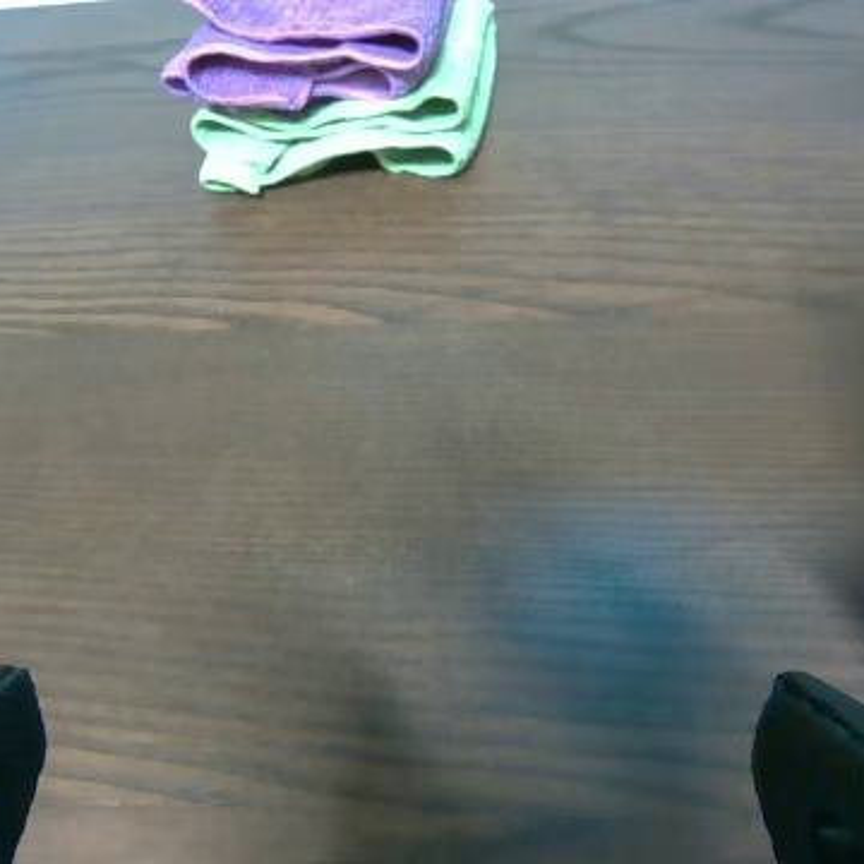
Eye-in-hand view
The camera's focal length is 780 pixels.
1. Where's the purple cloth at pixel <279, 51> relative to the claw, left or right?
Left, no doubt.
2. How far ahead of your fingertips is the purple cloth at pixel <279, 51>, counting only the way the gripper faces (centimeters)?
31.5 cm forward.
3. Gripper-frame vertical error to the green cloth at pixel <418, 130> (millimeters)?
In the gripper's own frame, the vertical correction needed to align with the green cloth at pixel <418, 130> is 39 mm up.
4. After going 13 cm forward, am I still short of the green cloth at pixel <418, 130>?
Yes.
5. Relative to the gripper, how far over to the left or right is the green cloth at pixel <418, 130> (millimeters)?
14 mm to the right to line up with the green cloth at pixel <418, 130>.
